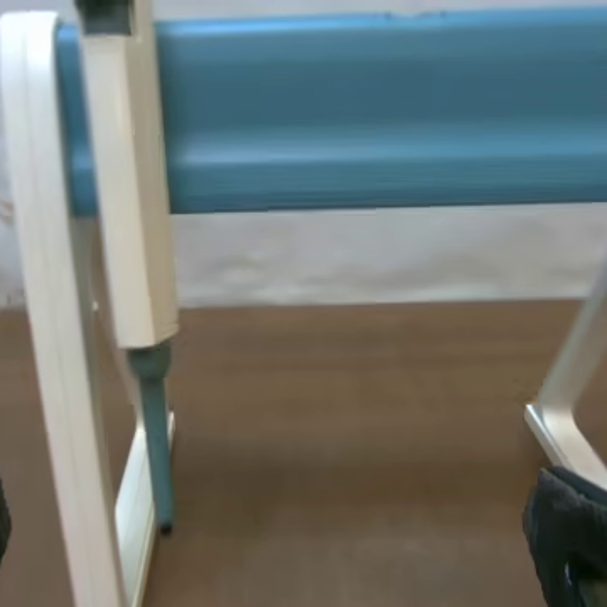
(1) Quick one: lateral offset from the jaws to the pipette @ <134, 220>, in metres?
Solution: 0.048 m left
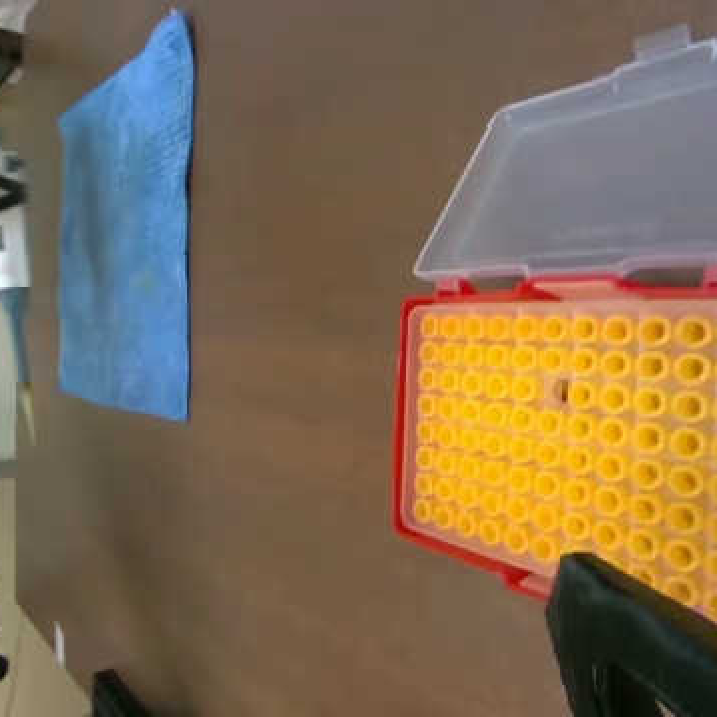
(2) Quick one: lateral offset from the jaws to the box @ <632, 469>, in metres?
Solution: 0.091 m right
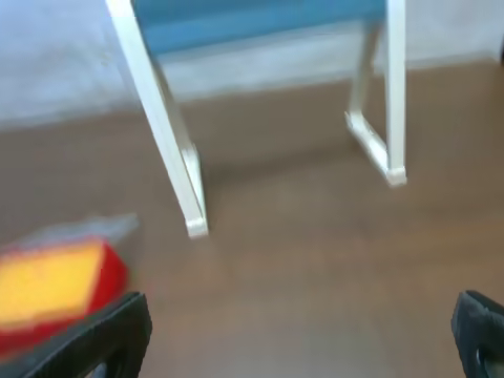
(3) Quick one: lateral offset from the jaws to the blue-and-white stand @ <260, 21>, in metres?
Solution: 0.047 m left
